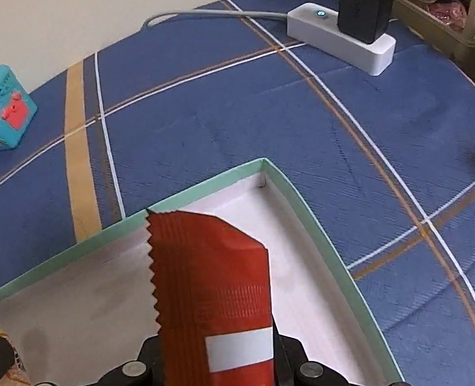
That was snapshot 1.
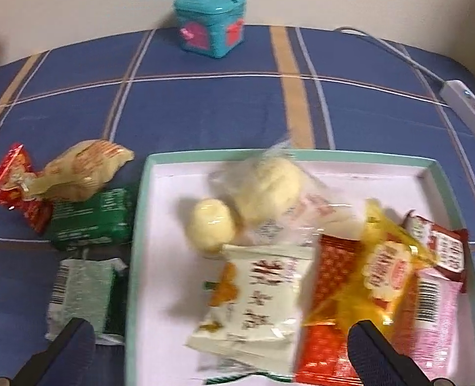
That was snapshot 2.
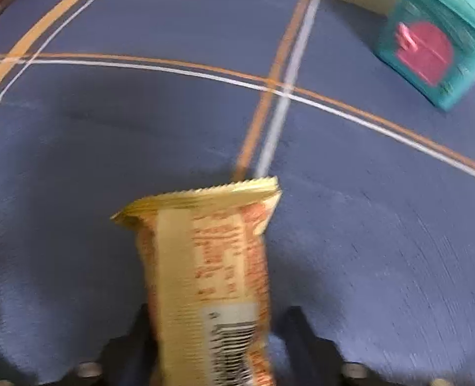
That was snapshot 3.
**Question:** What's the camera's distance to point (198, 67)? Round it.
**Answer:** about 18cm

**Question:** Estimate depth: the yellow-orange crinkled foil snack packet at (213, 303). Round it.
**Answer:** about 9cm

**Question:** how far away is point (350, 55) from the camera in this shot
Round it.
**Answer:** about 19cm

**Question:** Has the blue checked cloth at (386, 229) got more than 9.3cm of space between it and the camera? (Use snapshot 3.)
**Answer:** yes

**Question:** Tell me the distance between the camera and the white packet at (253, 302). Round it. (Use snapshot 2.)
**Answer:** about 18cm

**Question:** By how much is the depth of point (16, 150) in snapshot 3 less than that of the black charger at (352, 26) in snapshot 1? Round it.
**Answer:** 10cm

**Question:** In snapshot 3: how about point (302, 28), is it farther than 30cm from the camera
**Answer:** no

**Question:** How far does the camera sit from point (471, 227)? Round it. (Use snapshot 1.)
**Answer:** about 18cm

